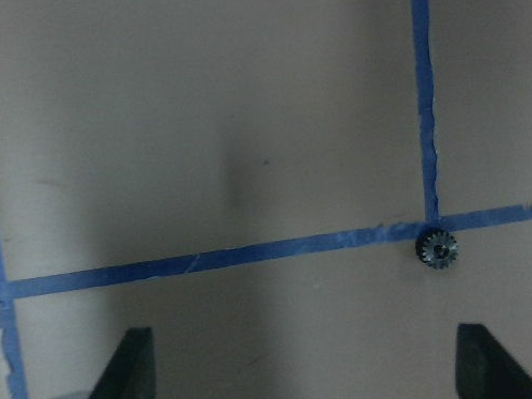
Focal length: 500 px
the small black toothed bearing gear along-axis offset from the jaw tips = 0.116 m
left/right shift for the small black toothed bearing gear = right: 0.083 m
